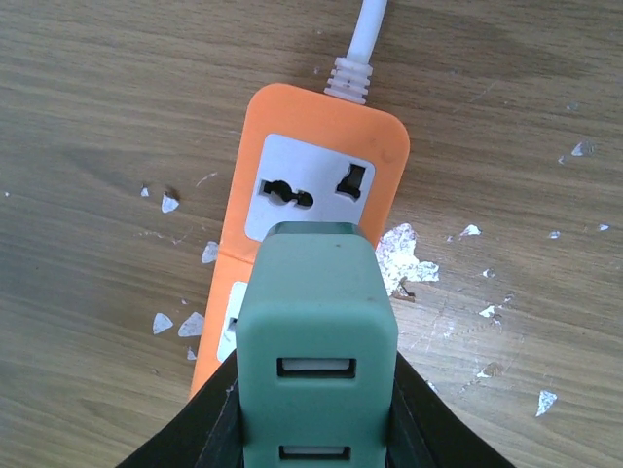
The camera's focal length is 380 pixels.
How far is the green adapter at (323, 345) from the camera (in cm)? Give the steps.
Actual size ~ 2.6 cm
Opposite edges: (237, 345), (396, 345)
Size in pixels = 396 - 237 = 159 px
Depth = focal length * actual size / size in pixels = 380 * 2.6 / 159 = 6.2 cm
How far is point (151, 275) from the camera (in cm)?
17.1
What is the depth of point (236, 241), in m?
0.12
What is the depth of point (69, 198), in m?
0.17
